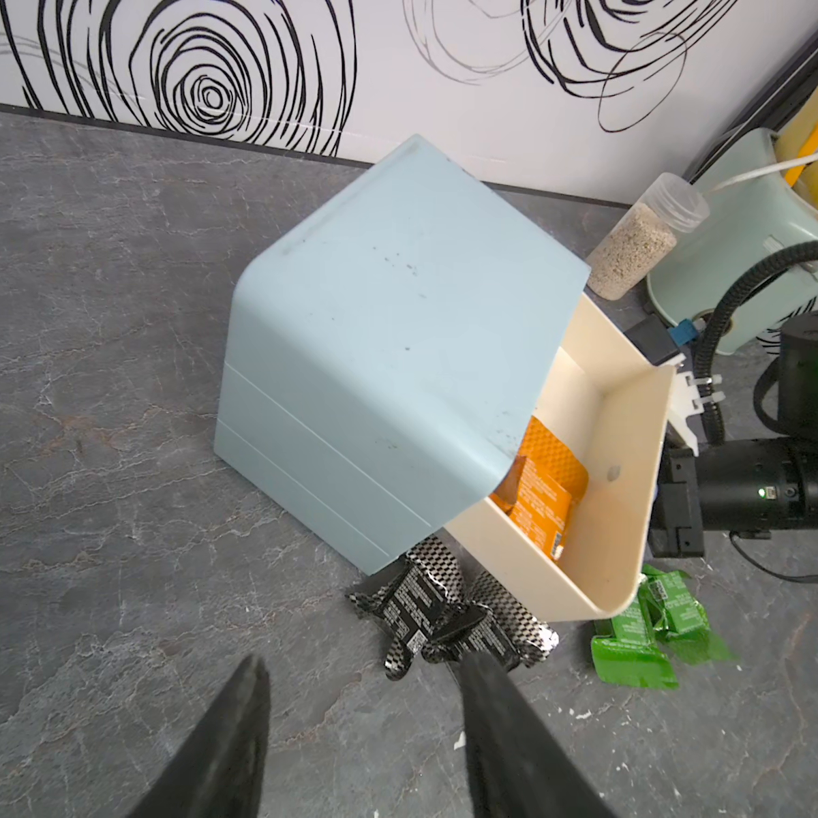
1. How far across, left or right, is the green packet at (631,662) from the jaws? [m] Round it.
0.20 metres right
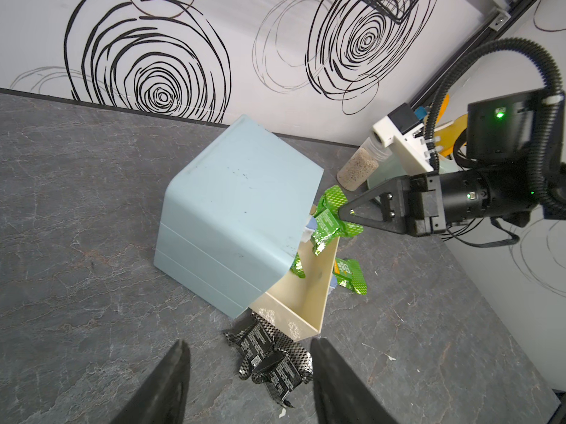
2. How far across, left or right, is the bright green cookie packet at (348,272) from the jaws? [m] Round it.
0.18 metres right
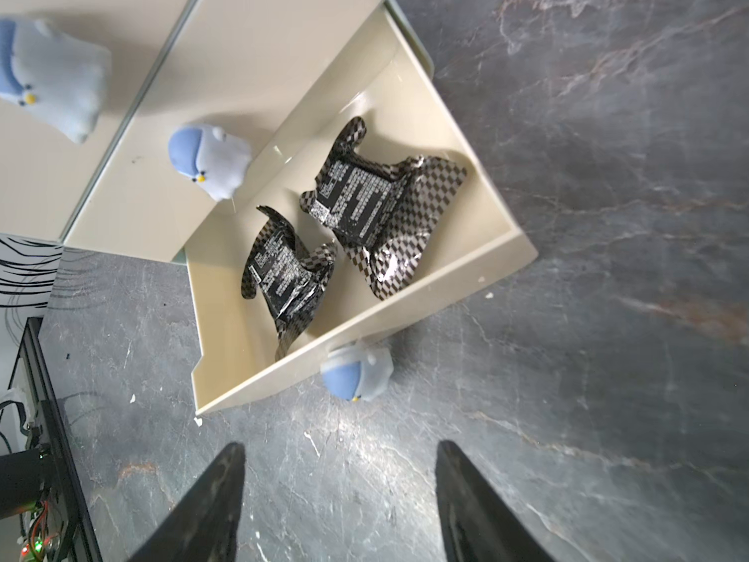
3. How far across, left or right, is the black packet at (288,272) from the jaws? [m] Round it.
0.03 metres left
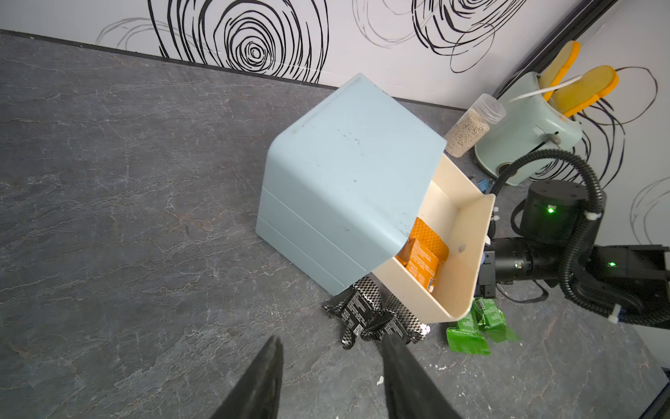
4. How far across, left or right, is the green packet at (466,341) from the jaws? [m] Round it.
0.19 metres right
